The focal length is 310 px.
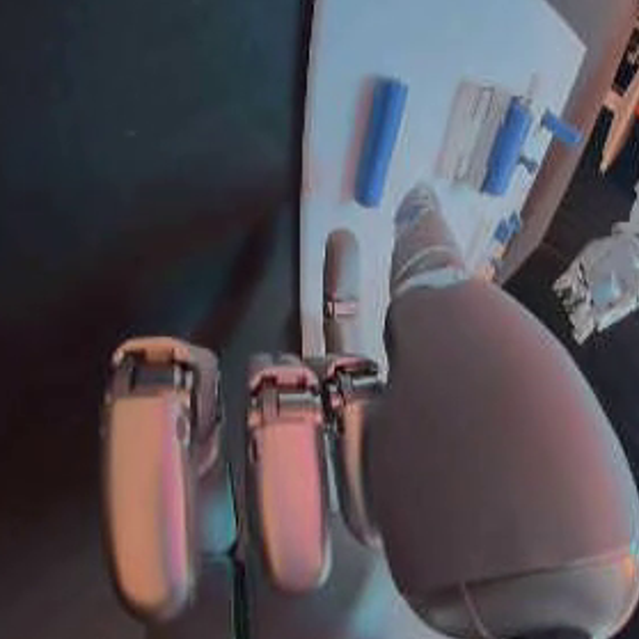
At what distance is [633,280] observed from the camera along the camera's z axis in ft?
0.912

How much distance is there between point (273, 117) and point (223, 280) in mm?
59

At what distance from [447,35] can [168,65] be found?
0.135 meters

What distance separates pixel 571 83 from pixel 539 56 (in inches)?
5.71

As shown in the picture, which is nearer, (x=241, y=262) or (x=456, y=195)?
(x=241, y=262)

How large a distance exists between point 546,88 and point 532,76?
0.163ft

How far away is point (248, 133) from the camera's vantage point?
0.109 meters

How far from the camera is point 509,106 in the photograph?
166 mm

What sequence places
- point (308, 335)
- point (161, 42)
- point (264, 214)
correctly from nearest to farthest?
1. point (161, 42)
2. point (264, 214)
3. point (308, 335)

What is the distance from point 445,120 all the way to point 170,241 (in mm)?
162

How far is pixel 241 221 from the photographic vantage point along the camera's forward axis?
12.8cm

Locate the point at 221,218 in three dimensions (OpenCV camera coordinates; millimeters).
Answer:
(-40, -32, 122)

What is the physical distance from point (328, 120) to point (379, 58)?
33 mm

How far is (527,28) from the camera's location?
155 mm

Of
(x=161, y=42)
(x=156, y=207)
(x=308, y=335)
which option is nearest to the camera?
(x=161, y=42)

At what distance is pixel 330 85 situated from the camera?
0.114 m

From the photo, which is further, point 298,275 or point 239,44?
point 298,275

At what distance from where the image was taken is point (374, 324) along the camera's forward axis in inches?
10.26

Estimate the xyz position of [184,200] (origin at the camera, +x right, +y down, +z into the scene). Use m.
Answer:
(-0.050, -0.034, 0.107)

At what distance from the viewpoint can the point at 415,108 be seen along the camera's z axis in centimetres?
14.8

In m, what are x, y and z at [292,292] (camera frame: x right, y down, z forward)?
(-0.015, -0.012, 0.171)

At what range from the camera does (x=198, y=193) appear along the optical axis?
10.9 centimetres
